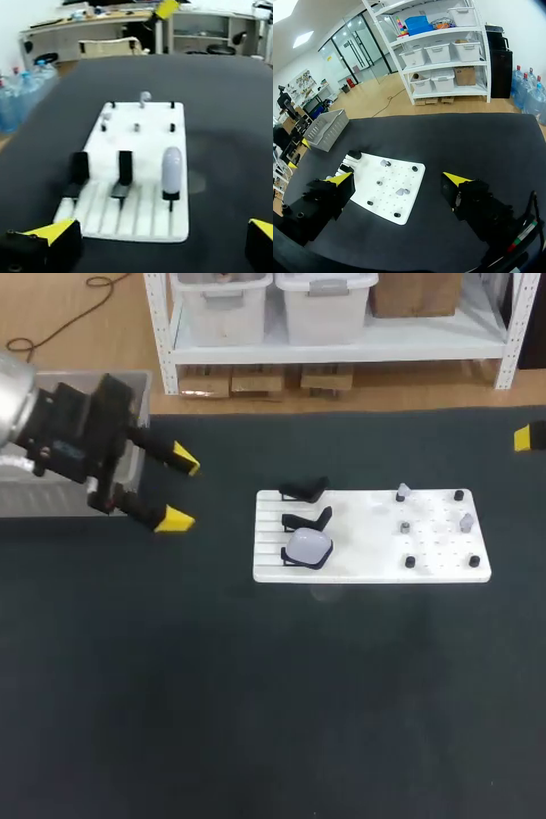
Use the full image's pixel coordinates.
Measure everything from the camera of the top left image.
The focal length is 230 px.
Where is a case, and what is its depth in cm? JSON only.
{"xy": [173, 170], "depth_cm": 24.1}
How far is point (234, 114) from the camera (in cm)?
44.4
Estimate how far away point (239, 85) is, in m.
0.558
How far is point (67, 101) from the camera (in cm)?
50.4
